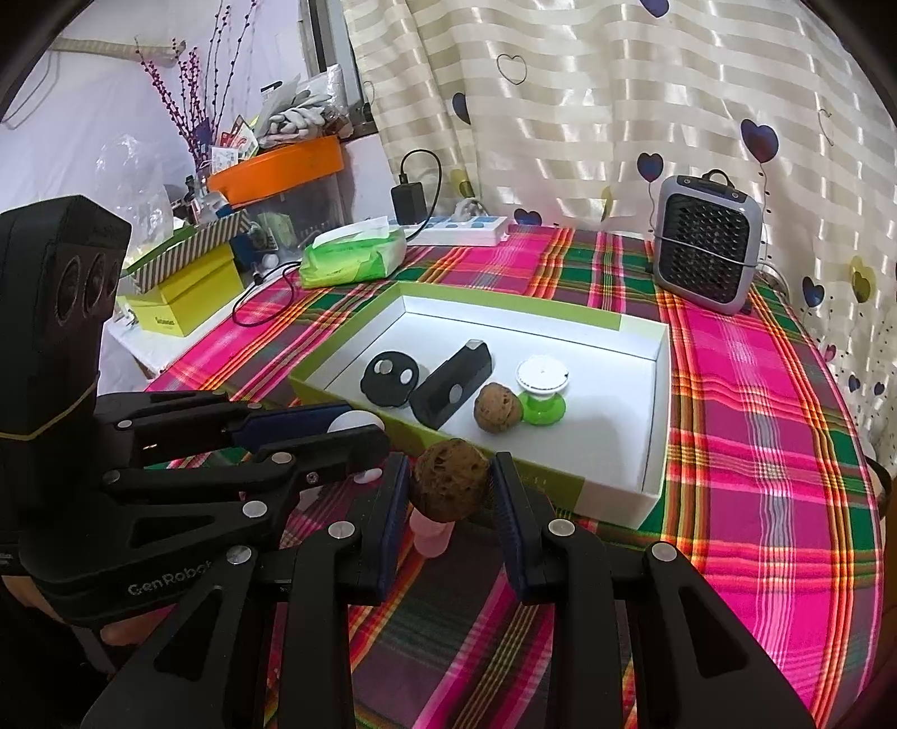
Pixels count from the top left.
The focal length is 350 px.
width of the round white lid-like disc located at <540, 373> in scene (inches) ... 1.2
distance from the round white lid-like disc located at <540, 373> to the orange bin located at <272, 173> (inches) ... 21.1
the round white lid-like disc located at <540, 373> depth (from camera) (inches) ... 7.8
